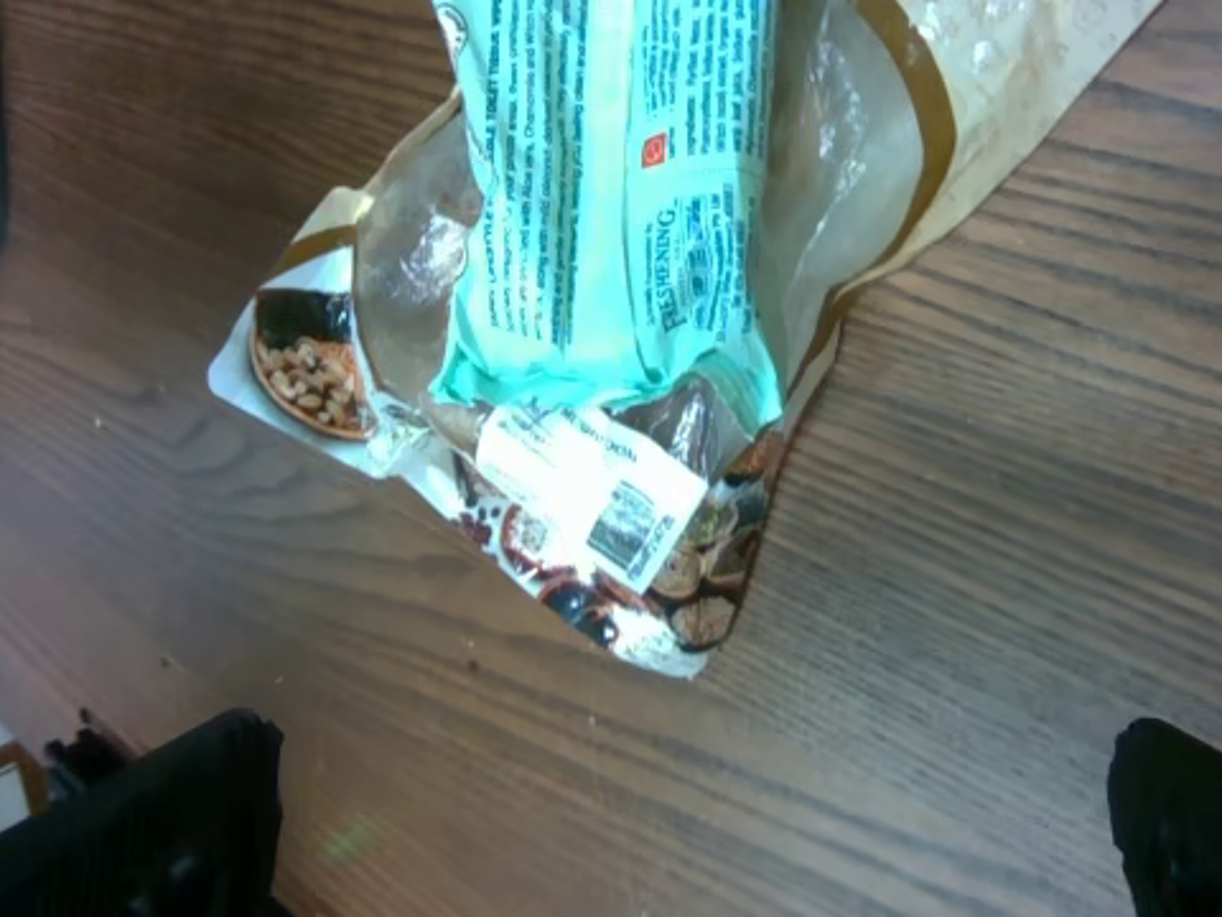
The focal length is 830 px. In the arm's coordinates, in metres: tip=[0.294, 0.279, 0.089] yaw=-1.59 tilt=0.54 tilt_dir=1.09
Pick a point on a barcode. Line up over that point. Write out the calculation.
Barcode: at (625, 531)
Spot straight below the gripper: (933, 537)
Offset right in the image ~ -0.061 m
Offset up in the image ~ 0.000 m
Image right, in the arm's axes = (cos(yaw), sin(yaw)) = (cos(-1.59), sin(-1.59)) = (-0.019, -1.000)
Image up, in the arm's axes = (-sin(yaw), cos(yaw)) = (1.000, -0.019)
Move = offset right * image right + offset up * image up = -0.061 * (-0.019, -1.000) + 0.000 * (1.000, -0.019) = (0.001, 0.061) m
Target = tip + move = (0.294, 0.279) + (0.001, 0.061) = (0.295, 0.340) m
Length of the move = sqrt(0.001**2 + 0.061**2) = 0.061 m
Lined up before moving (within 0.02 m)? 0.061 >= 0.02, so no
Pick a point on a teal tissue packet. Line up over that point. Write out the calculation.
Teal tissue packet: at (617, 87)
Spot straight below the gripper: (933, 537)
Offset right in the image ~ -0.043 m
Offset up in the image ~ 0.085 m
Image right, in the arm's axes = (cos(yaw), sin(yaw)) = (cos(-1.59), sin(-1.59)) = (-0.019, -1.000)
Image up, in the arm's axes = (-sin(yaw), cos(yaw)) = (1.000, -0.019)
Move = offset right * image right + offset up * image up = -0.043 * (-0.019, -1.000) + 0.085 * (1.000, -0.019) = (0.086, 0.041) m
Target = tip + move = (0.294, 0.279) + (0.086, 0.041) = (0.380, 0.320) m
Length of the move = sqrt(0.086**2 + 0.041**2) = 0.095 m
Lined up before moving (within 0.02 m)? 0.095 >= 0.02, so no
